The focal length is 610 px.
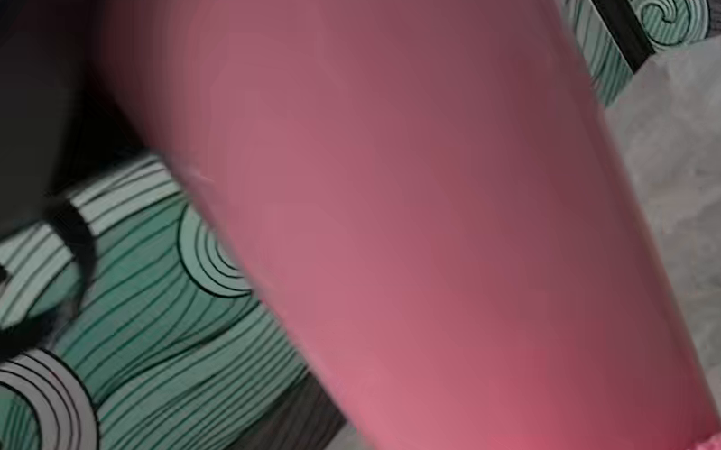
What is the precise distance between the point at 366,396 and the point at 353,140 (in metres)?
0.036

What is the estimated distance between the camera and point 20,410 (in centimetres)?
65.0

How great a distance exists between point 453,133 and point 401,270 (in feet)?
0.055

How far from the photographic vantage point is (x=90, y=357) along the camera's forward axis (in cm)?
66.7

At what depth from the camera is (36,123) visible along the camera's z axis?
0.081 metres

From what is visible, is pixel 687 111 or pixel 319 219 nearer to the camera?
pixel 319 219

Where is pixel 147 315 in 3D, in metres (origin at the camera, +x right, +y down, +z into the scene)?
(-0.200, 0.088, 0.682)

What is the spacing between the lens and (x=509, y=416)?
3.17 inches

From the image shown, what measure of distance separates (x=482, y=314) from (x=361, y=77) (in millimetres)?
30

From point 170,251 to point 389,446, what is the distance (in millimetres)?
623

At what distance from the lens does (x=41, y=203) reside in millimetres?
93

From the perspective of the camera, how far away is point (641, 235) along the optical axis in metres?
0.083

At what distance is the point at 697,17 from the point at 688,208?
1.208ft

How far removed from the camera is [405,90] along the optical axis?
0.231ft

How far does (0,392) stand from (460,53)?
0.677 meters

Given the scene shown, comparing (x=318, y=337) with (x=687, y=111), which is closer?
(x=318, y=337)

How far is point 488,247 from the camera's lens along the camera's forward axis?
0.075m

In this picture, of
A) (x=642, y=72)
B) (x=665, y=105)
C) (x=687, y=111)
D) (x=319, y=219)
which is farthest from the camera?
(x=642, y=72)

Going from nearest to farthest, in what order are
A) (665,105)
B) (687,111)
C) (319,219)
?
1. (319,219)
2. (687,111)
3. (665,105)

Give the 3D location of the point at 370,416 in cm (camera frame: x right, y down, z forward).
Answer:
(0.2, 2.6, 9.1)

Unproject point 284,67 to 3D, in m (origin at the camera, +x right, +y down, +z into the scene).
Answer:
(-0.007, -0.015, 0.071)

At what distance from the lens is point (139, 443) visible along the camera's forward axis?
67.9 cm

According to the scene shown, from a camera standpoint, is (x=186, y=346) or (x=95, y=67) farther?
(x=186, y=346)
